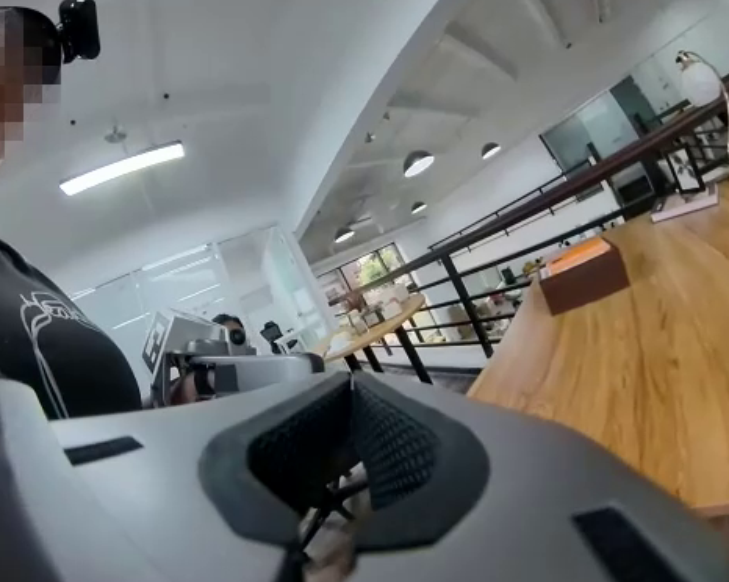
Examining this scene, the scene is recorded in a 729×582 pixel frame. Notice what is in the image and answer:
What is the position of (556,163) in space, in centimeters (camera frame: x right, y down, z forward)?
(506.1, -309.7, 466.0)

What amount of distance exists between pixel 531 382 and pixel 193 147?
383.8 centimetres

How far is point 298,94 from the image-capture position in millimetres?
1952

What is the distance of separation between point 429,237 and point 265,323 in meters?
6.331

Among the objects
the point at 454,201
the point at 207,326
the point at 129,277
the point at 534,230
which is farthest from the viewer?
the point at 454,201

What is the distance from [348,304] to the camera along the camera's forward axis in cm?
187.6

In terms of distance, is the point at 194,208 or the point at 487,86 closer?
the point at 194,208

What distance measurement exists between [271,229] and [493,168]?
636.1 cm

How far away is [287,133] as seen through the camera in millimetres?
2450

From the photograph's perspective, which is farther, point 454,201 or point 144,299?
point 454,201

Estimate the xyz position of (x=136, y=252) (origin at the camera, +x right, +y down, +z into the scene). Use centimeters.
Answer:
(-289.4, -39.1, 222.8)

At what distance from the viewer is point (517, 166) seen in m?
5.377

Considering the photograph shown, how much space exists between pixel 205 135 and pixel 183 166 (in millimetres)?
609

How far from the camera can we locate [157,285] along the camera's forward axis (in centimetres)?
236.2

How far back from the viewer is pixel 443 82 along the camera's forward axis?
3248 mm

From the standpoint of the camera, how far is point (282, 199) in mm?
3351

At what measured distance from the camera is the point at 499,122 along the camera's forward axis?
187.41 inches

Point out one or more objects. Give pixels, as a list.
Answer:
- brown tissue holder (584, 274)
